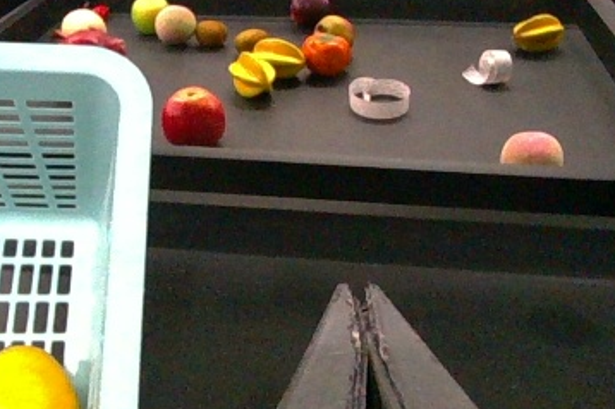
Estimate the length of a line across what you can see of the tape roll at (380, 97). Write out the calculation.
Real span: about 9.9 cm
Edge pixels: (347, 99), (409, 99)
Span in the image = 409 - 347 = 62 px
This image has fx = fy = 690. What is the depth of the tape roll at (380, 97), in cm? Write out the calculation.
Depth = focal length * real span / span in the image = 690 * 9.9 / 62 = 110.2 cm
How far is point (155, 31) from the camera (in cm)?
139.0
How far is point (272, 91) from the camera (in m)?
1.165
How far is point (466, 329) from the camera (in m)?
0.695
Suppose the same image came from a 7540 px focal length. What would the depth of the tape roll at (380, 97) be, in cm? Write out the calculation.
Depth = focal length * real span / span in the image = 7540 * 9.9 / 62 = 1204.0 cm
